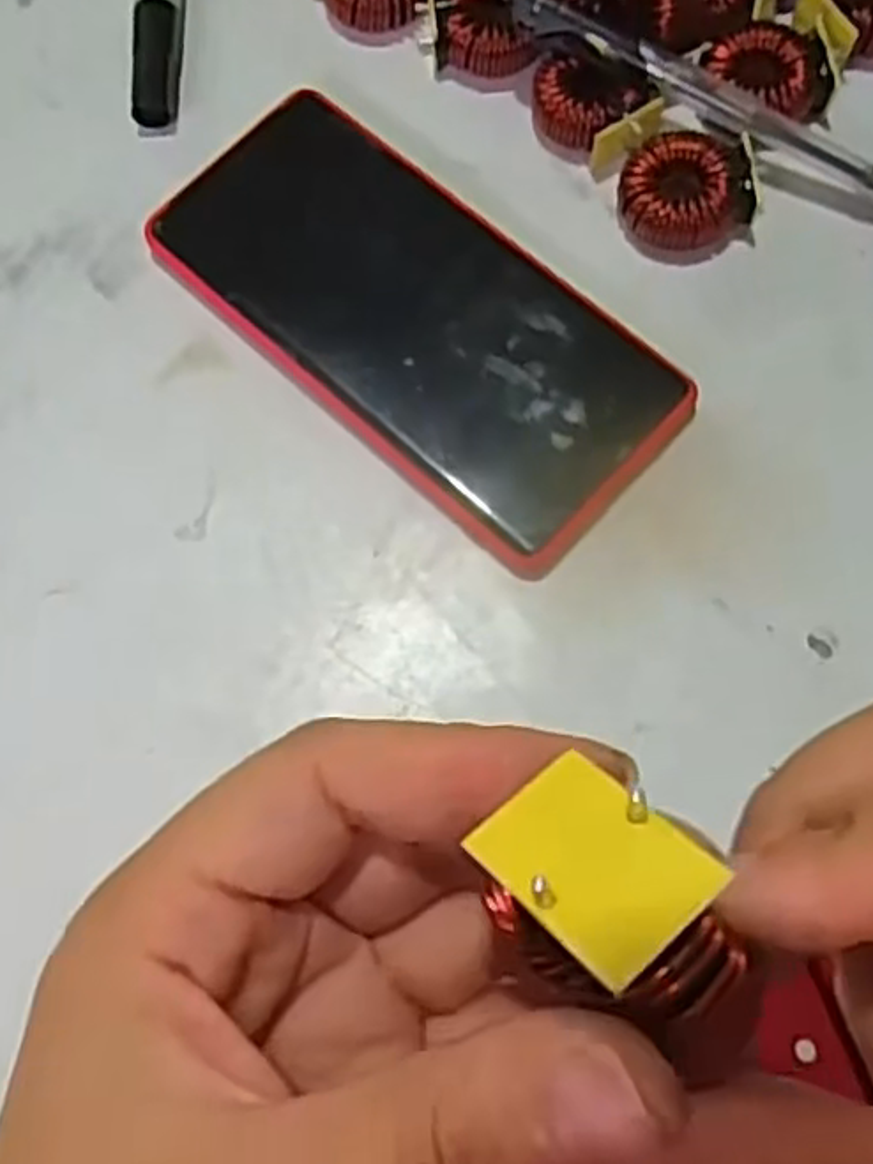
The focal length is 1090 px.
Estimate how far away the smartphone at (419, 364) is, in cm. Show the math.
Edge pixels: (225, 150), (620, 496)
True span across the view ≈ 16.0 cm
Apparent span = √((620 − 225)² + (496 − 150)²) = 525 px
Distance = focal length × true span ÷ apparent span = 1090 × 16.0 ÷ 525 = 33.2 cm
